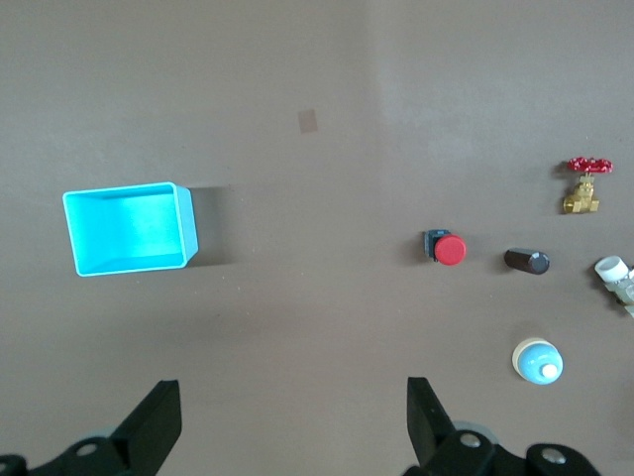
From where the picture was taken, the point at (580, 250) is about 0.55 m away.
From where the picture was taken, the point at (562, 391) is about 0.58 m away.
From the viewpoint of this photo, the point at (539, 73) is 0.51 m away.
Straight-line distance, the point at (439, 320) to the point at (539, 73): 0.37 m.
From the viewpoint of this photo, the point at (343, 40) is 0.51 m away.
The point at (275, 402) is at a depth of 0.59 m.
